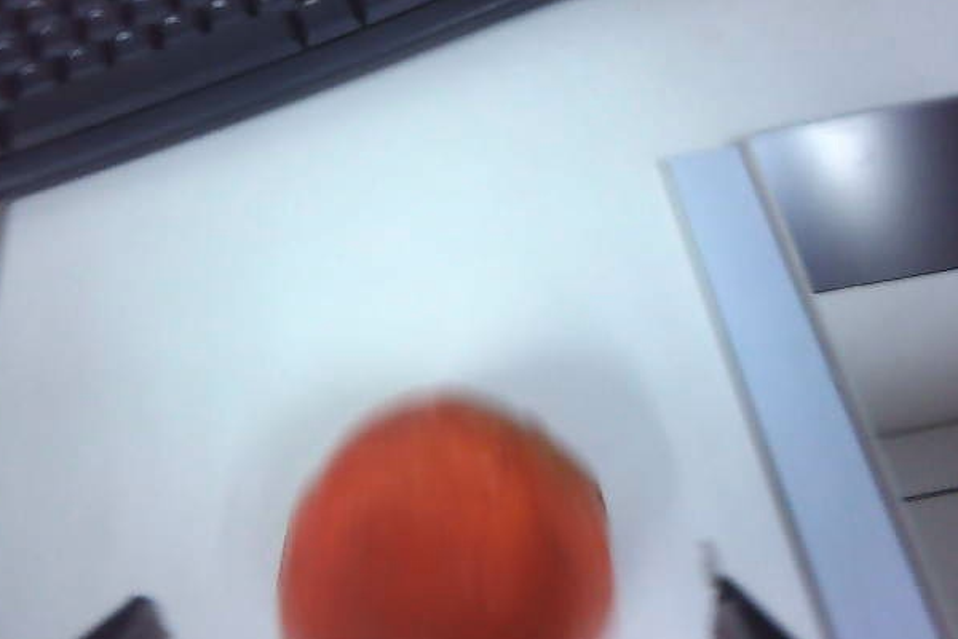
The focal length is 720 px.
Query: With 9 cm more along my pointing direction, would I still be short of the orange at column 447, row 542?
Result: No.
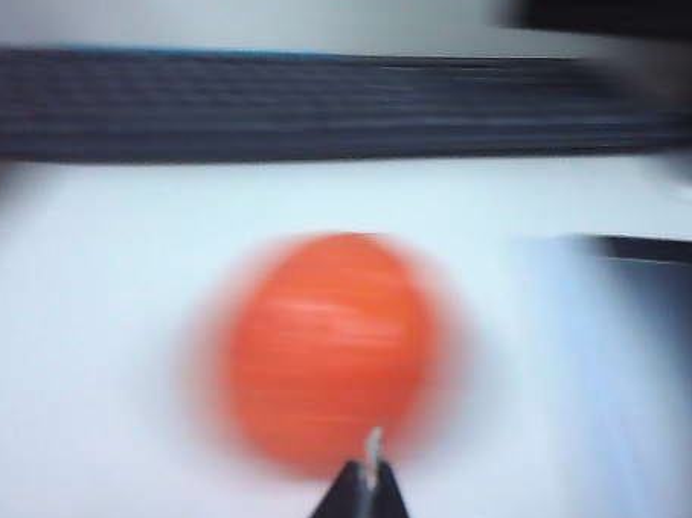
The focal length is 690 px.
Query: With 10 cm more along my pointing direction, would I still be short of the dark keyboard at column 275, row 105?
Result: Yes.
